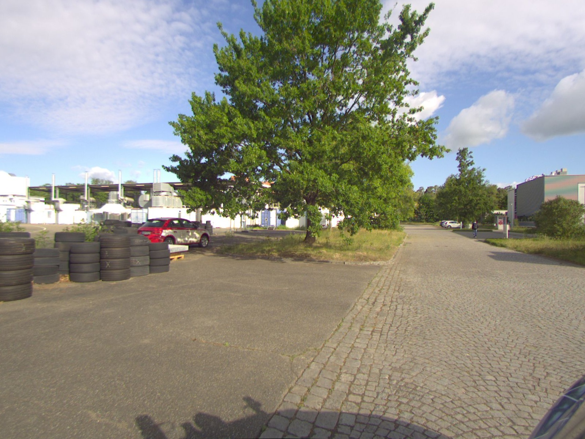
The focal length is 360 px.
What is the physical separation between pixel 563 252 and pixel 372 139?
31.6 feet

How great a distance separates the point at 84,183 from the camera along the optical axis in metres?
63.5

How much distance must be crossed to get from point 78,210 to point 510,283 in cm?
7169

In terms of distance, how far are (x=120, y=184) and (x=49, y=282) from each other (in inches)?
2347

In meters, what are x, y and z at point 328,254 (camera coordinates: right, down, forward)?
(1.36, 1.25, 13.70)

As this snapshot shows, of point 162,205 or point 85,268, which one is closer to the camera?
point 85,268

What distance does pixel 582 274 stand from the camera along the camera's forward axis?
10162mm

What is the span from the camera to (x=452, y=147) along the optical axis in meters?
13.6

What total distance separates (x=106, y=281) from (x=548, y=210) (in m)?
30.1

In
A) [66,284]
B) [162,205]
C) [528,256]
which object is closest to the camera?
[66,284]

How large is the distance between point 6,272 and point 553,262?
52.0ft

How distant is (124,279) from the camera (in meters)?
8.55

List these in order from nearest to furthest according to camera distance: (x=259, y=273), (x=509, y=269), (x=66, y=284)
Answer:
(x=66, y=284)
(x=259, y=273)
(x=509, y=269)

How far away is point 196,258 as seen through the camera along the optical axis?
1331 cm

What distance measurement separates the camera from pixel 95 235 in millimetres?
10019

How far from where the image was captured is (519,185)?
76398 mm

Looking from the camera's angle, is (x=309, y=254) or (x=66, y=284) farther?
(x=309, y=254)

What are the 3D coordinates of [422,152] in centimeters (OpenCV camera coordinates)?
(491, -242, 1384)

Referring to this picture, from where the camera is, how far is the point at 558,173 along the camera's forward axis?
59.9 m

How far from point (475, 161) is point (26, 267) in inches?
2684

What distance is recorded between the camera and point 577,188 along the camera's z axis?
194ft

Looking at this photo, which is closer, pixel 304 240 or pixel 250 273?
pixel 250 273

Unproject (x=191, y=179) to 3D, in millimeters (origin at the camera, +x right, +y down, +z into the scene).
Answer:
(-3981, -1503, 14161)
